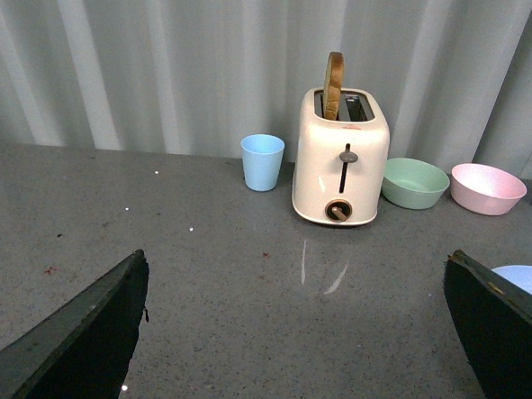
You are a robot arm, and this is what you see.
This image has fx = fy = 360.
Straight-line range from the fingertips to the toaster at 341,151: 406 mm.
